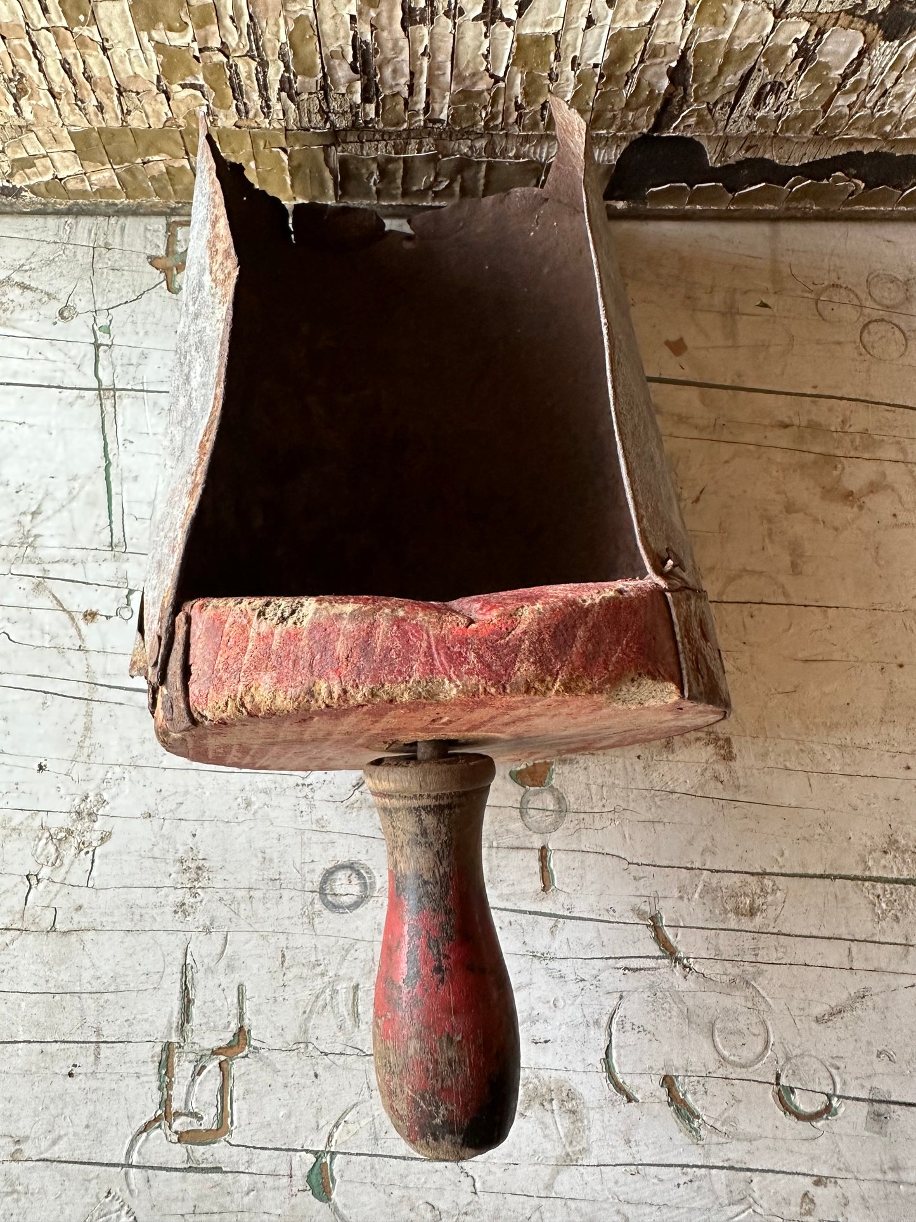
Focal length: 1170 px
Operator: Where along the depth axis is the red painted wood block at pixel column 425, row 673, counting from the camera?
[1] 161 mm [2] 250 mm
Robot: [2]
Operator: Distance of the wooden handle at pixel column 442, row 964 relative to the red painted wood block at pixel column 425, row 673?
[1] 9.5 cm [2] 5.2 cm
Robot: [1]
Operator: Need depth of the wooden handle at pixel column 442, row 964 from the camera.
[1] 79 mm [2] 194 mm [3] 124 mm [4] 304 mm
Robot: [4]
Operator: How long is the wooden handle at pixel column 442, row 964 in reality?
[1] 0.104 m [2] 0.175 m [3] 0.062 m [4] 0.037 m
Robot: [1]
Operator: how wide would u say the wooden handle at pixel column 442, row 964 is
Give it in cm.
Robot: 3.2 cm
